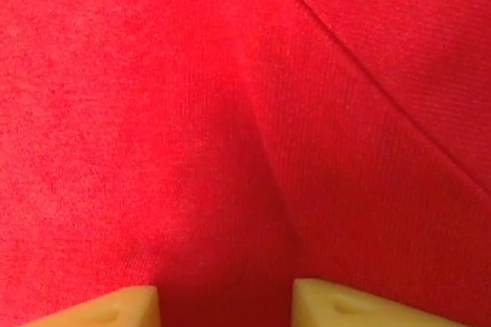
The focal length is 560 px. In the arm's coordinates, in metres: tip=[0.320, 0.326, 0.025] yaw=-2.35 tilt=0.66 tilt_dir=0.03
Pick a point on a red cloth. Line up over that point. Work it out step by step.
Red cloth: at (213, 29)
Spot straight below the gripper: (228, 307)
Error right in the picture ≈ -0.003 m
Error up in the picture ≈ 0.047 m
Picture right, in the arm's axes = (cos(yaw), sin(yaw)) = (cos(-2.35), sin(-2.35)) = (-0.703, -0.711)
Picture up, in the arm's axes = (-sin(yaw), cos(yaw)) = (0.711, -0.703)
Move = error right × picture right + error up × picture up = -0.003 × (-0.703, -0.711) + 0.047 × (0.711, -0.703) = (0.036, -0.031) m
New position = tip + move = (0.320, 0.326) + (0.036, -0.031) = (0.356, 0.295) m
Length of the move = √(0.036² + (-0.031)²) = 0.048 m
Lined up before the move (within 0.02 m)? 0.048 ≥ 0.02, so no
